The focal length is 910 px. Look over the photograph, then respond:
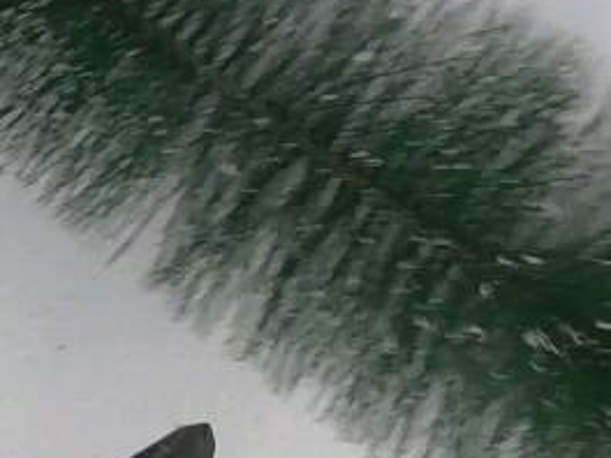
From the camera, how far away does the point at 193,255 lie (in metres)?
0.299

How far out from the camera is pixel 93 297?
296 mm

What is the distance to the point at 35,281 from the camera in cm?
29.6

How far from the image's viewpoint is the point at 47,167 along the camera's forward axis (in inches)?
11.73

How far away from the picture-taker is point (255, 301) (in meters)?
0.299

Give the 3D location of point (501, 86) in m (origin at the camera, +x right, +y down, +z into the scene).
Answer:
(0.067, -0.048, 0.309)

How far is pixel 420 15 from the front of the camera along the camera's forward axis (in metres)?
0.309

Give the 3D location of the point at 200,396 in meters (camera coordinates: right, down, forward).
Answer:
(-0.033, 0.054, 0.296)

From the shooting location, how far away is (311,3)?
0.305 m

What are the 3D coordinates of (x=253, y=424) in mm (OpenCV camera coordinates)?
(-17, 64, 297)

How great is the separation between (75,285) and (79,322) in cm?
1.2

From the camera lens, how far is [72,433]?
29.3 centimetres

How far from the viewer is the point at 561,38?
12.28 inches
